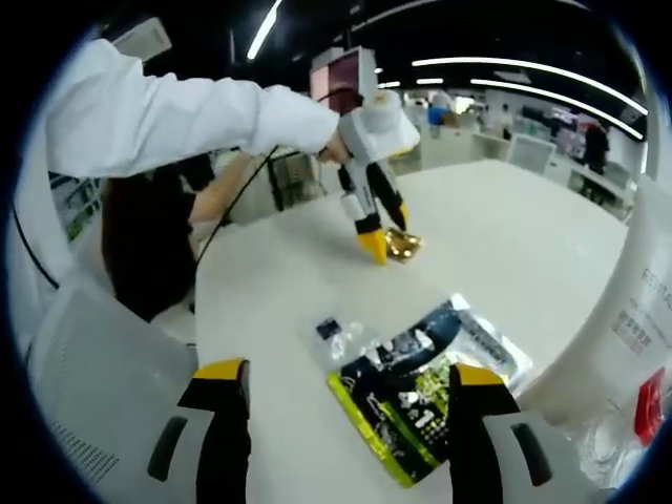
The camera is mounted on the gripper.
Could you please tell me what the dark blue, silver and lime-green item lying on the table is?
It looks like a flexible plastic packaging pouch with printed writing on it.

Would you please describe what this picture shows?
A wide-angle view in a busy indoor workspace shows someone in a white sleeve using a hand-held gripper with yellow-tipped fingers near a small shiny gold item on a white table, with a colourful pouch and a large white package closer to the camera.

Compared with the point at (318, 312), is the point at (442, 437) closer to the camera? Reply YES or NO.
YES

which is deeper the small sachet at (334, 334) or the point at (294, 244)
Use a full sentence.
Out of the small sachet at (334, 334) and the point at (294, 244), the one further from the camera is the point at (294, 244).

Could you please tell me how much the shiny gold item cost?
Sorry, the photo can't tell me that.

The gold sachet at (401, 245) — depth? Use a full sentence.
The gold sachet at (401, 245) sits 0.309 m from the camera.

